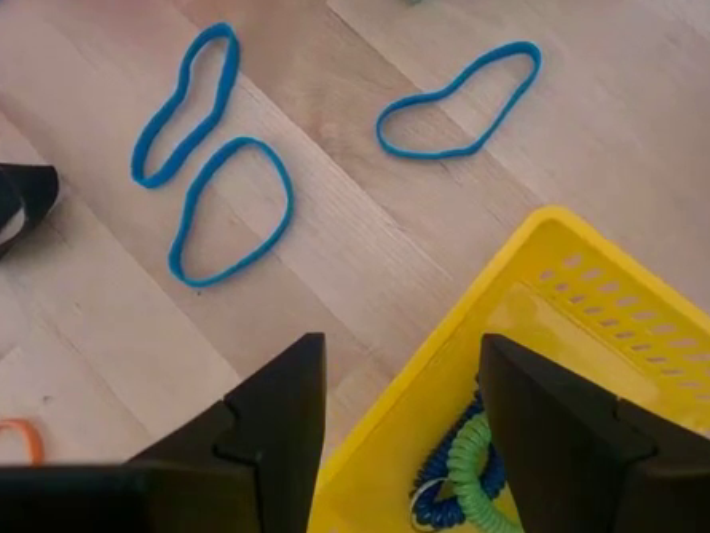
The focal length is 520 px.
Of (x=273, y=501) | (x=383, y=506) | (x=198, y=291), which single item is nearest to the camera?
(x=273, y=501)

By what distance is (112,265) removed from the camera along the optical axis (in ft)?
0.757

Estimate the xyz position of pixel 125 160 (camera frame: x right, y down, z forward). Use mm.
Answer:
(-104, -48, 234)

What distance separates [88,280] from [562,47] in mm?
228

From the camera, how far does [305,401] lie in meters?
0.080

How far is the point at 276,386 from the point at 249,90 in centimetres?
18.2

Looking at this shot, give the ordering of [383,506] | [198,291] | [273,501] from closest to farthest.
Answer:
[273,501], [383,506], [198,291]

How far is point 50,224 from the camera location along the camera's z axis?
236 millimetres

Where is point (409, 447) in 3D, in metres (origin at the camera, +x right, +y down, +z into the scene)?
(0.022, 0.072, 0.205)

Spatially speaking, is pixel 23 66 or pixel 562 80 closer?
pixel 562 80

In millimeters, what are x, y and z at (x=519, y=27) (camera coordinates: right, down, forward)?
(70, -101, 217)

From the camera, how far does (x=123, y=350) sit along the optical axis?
227mm

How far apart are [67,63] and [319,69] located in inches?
4.71

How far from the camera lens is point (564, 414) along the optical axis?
72 millimetres

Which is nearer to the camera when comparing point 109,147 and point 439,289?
point 439,289

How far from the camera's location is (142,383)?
0.737ft

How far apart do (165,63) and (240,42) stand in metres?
0.036

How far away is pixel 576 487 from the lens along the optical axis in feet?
0.226

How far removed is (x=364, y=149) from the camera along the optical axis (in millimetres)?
221

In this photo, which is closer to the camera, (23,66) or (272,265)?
(272,265)

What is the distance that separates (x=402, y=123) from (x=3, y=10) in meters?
0.200

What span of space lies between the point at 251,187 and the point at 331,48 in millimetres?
70

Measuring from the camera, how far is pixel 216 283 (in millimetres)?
224
